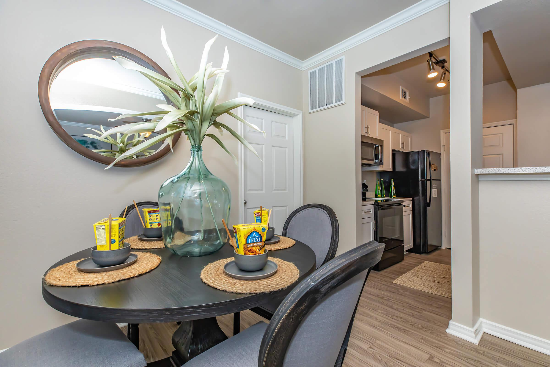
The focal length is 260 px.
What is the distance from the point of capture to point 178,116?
1059 millimetres

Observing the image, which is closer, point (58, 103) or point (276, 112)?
point (58, 103)

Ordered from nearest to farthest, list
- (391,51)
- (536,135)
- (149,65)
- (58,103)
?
1. (58,103)
2. (149,65)
3. (391,51)
4. (536,135)

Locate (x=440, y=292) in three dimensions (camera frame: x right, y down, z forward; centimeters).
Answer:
(163, 108, 255)

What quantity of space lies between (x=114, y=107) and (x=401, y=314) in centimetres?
280

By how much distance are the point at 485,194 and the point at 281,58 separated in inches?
95.6

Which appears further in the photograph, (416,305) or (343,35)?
(343,35)

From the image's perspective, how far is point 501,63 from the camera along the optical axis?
3457 millimetres

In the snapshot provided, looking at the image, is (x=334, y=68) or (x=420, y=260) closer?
(x=334, y=68)

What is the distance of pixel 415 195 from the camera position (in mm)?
4109

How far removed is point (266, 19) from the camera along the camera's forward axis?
2422 mm

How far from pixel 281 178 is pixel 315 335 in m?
2.54

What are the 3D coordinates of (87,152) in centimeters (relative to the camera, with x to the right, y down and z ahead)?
(-131, -21, 180)

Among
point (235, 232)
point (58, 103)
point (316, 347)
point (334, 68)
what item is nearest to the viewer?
point (316, 347)

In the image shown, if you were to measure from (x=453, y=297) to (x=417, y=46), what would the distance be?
6.93 feet

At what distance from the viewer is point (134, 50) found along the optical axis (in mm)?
1995

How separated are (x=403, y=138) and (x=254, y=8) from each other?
3510 mm

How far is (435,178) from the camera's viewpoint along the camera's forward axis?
429 centimetres

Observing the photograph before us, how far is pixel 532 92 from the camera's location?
3564 mm

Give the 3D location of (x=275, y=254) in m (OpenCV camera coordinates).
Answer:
(0.00, 0.33, 1.18)

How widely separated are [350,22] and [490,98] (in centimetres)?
332

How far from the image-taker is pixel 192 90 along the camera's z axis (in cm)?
133

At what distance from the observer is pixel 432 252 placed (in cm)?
418
